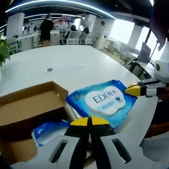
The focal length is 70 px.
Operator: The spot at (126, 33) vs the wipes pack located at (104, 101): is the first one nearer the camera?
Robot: No.
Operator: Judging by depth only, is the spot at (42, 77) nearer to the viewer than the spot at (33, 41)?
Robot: Yes.
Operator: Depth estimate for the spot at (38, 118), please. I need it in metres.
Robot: 0.146
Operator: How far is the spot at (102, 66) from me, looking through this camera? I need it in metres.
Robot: 0.585
